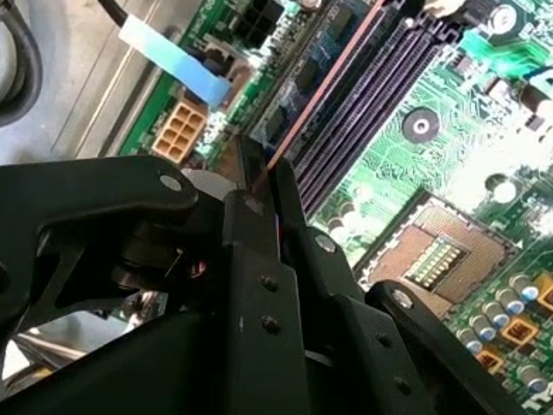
what depth is the ram at pixel (326, 78) at Answer: Approx. 6.6 inches
what depth is the spot at pixel (333, 57) at Answer: Approx. 6.7 inches
what depth is the spot at pixel (282, 6) at Answer: Approx. 6.2 inches
what depth is the spot at pixel (115, 291) at Answer: Approx. 4.3 inches
what depth is the spot at pixel (269, 299) at Answer: Approx. 3.5 inches
what depth is the spot at pixel (277, 108) at Answer: Approx. 6.9 inches
